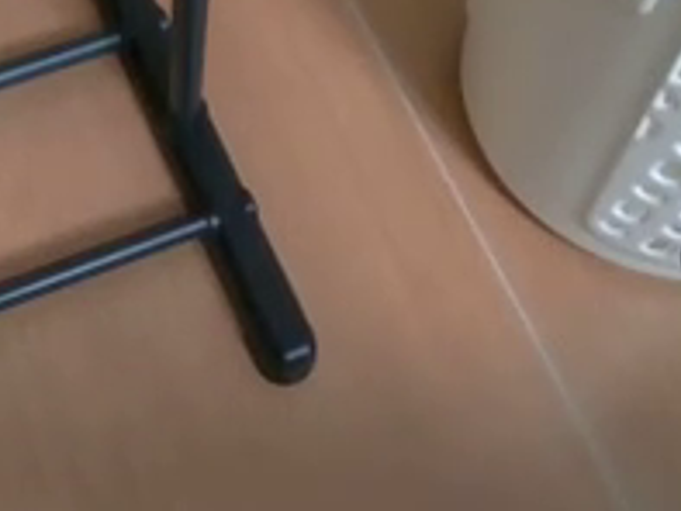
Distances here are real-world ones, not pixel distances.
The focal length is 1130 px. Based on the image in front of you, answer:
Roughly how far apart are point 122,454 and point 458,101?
0.373 metres

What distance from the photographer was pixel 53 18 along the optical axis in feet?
2.841

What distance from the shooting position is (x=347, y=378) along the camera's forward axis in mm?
788

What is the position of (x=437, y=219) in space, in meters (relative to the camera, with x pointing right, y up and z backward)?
(0.067, 0.027, -0.848)

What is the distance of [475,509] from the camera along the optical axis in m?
0.765

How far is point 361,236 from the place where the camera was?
83.2cm

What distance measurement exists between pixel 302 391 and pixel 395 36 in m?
0.303

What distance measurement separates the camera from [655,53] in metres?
0.594

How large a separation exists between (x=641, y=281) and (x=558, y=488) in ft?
0.558

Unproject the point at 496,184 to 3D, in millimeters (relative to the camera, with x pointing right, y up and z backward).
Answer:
(112, 53, -866)

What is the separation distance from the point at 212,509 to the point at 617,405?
28.9 centimetres

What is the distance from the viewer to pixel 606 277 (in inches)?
33.34

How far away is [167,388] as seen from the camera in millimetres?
766

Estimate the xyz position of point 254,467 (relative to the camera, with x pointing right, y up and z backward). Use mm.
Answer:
(-60, -142, -754)

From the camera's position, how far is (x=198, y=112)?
2.669 feet

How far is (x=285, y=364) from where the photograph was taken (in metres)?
0.761

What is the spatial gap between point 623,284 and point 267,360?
26.8 cm
